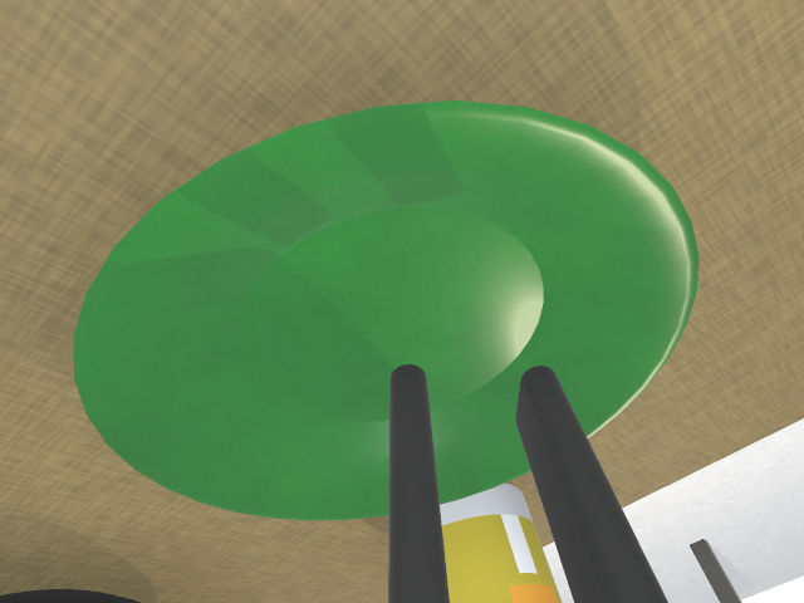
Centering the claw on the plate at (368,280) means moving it 0.025 m left and 0.024 m up.
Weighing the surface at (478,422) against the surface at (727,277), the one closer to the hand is the surface at (478,422).
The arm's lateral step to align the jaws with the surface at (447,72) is 0.008 m left.
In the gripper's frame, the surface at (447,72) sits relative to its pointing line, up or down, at 0.073 m up.
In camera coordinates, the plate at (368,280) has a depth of 0.143 m.
